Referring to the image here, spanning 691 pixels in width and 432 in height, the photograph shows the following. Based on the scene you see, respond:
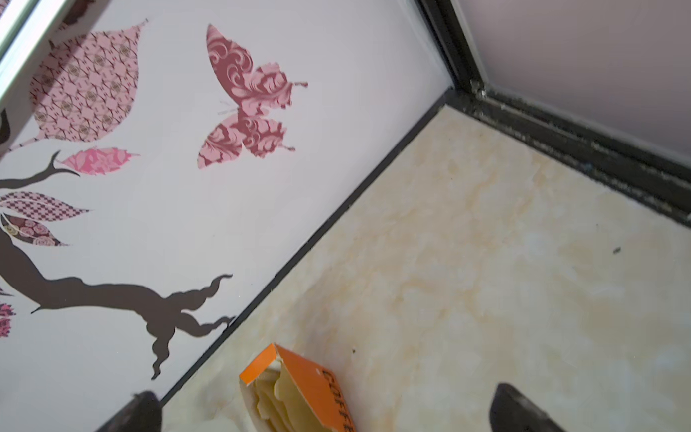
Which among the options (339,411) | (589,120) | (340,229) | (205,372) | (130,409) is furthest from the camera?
(205,372)

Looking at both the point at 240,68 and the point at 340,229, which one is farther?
the point at 340,229

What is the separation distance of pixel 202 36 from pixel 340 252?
323mm

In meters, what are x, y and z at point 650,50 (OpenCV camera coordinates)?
(0.243, -0.124, 0.284)

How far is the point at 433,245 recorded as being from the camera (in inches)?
16.72

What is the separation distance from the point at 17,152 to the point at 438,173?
51.6 centimetres

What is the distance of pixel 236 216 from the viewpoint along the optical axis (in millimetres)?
530

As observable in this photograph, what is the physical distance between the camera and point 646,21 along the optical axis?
0.269 metres

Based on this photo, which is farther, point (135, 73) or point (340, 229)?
point (340, 229)

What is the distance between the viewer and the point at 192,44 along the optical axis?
388 millimetres

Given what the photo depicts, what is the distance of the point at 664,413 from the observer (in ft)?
0.839

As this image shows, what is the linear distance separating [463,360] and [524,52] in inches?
13.03

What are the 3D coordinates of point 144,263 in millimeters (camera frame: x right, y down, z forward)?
(-314, 69, 503)

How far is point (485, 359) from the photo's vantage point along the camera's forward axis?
33.5cm

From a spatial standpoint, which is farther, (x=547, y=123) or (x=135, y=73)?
(x=547, y=123)

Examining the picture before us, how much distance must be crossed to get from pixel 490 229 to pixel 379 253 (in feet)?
0.472

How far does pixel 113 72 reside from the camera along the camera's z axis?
0.366 metres

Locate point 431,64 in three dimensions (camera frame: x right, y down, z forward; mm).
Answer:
(131, -221, 528)

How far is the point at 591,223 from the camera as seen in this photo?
335 millimetres

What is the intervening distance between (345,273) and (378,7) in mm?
350

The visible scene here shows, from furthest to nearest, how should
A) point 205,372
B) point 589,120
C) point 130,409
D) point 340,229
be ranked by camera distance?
point 205,372 → point 340,229 → point 589,120 → point 130,409

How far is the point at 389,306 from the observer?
0.420 m

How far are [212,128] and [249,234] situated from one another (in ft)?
0.581
